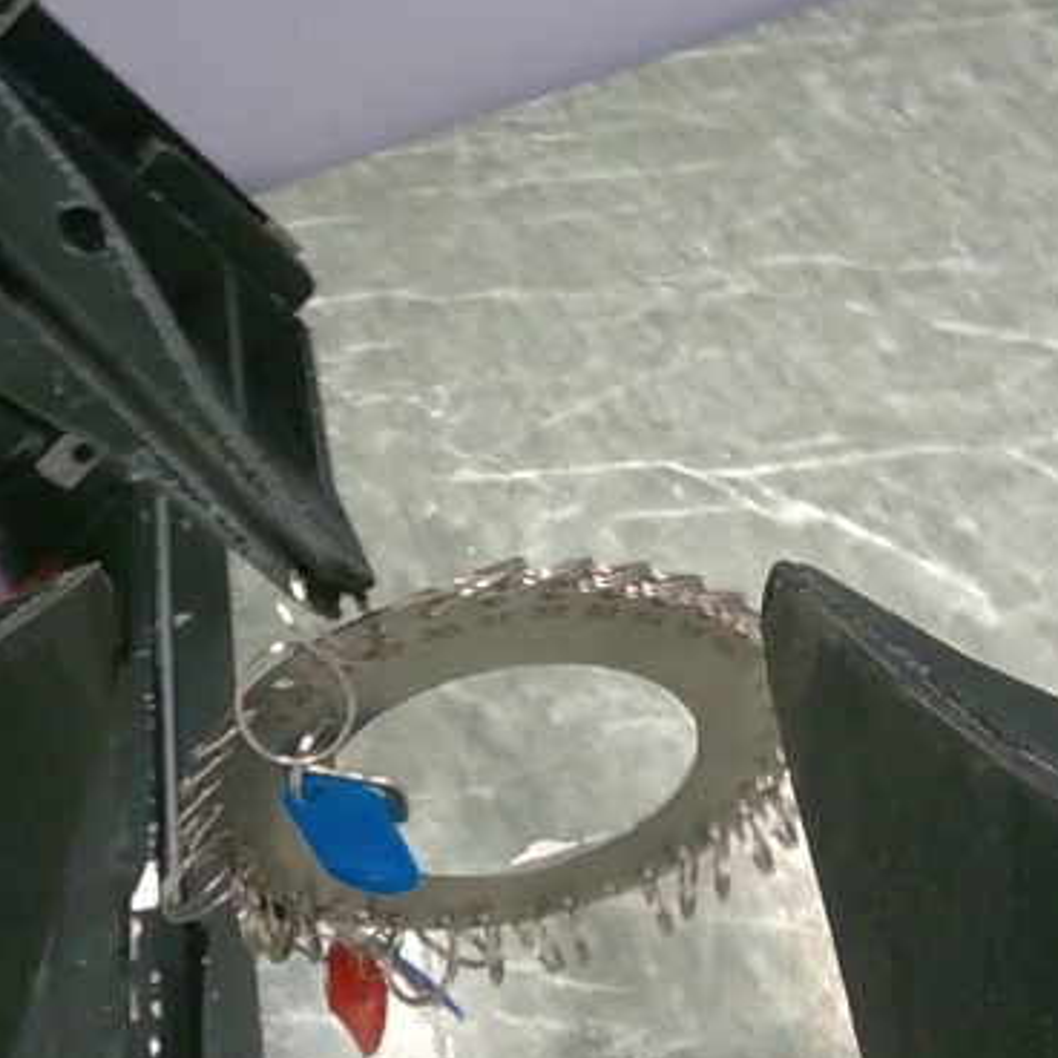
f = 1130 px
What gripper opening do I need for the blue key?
about 2 cm
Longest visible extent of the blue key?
about 3 cm
